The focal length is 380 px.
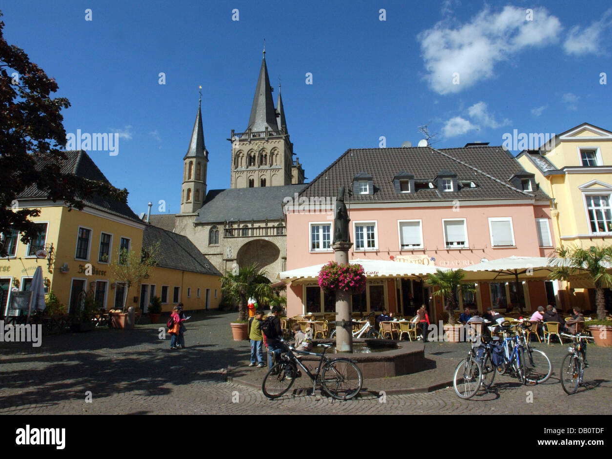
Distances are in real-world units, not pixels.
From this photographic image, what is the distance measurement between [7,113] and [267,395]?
9195 millimetres

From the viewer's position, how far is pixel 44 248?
62.6ft

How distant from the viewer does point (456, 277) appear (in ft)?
43.6

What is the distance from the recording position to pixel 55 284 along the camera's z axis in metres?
19.0

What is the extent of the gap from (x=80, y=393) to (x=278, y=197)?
135 ft

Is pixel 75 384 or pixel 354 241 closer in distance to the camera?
pixel 75 384

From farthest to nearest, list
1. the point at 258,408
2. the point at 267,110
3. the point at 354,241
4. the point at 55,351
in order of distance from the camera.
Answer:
1. the point at 267,110
2. the point at 354,241
3. the point at 55,351
4. the point at 258,408

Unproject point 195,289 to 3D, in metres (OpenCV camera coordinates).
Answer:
(-9.96, 5.44, 34.29)

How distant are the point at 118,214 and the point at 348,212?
14.3 m

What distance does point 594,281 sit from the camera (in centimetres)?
1282

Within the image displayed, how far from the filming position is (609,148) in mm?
19162

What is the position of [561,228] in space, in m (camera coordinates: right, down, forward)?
(12.70, -0.05, 18.71)

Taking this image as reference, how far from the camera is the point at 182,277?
3184 cm

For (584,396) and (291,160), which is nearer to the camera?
(584,396)

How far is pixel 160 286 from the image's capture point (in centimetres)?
2817

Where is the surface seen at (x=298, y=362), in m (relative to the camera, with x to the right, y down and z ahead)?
(-0.14, 2.45, 6.97)

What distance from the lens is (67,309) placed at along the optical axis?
63.9ft

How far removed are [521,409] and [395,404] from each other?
1.85 metres

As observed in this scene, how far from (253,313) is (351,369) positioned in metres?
7.78

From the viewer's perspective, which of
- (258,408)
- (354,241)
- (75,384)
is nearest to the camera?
(258,408)

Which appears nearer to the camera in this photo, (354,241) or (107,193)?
(107,193)

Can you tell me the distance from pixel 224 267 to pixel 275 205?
9.68m

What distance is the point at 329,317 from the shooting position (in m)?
15.7
